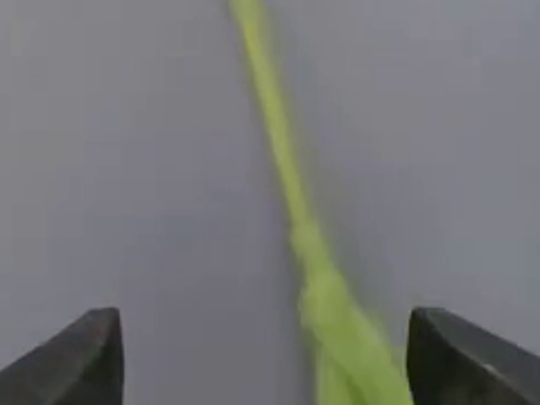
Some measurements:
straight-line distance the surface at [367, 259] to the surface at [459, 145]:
4 cm
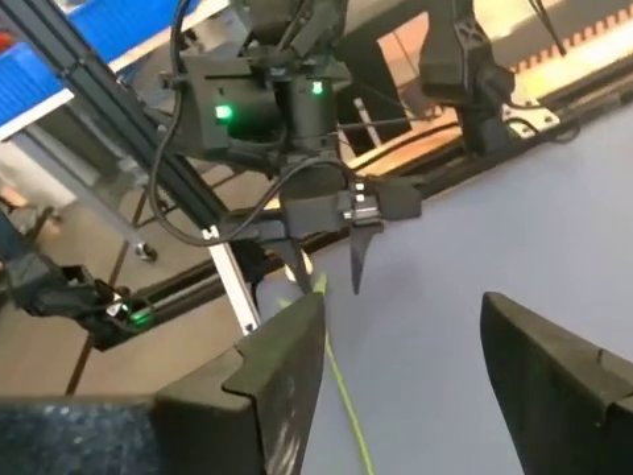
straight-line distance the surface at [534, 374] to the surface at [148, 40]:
214 cm
